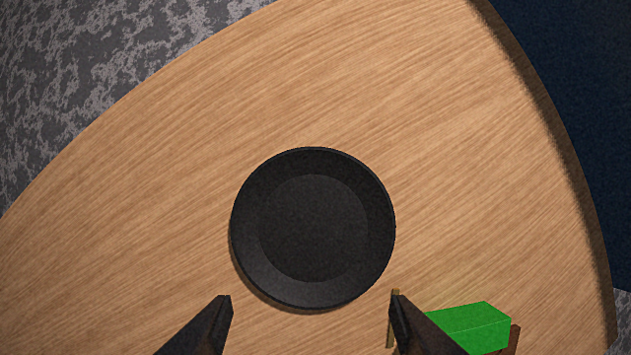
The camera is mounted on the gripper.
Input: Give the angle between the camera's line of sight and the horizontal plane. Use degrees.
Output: About 87°.
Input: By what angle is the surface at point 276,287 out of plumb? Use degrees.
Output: About 65°.
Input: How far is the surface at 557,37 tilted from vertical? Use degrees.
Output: About 0°.
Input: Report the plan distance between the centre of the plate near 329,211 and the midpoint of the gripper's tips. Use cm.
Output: About 1 cm.
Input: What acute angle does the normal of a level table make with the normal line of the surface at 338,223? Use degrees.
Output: About 0°.
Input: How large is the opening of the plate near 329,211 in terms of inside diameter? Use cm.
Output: About 23 cm.
